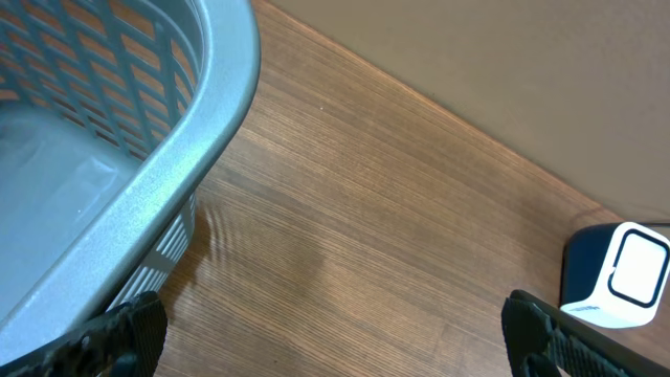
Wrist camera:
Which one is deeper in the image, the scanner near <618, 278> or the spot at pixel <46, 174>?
scanner near <618, 278>
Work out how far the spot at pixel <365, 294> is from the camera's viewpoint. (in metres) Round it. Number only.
0.39
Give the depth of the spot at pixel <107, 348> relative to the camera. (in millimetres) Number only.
72
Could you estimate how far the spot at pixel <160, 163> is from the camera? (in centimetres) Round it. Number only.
10
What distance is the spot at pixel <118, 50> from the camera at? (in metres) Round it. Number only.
0.19
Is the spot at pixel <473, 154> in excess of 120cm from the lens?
Nope.
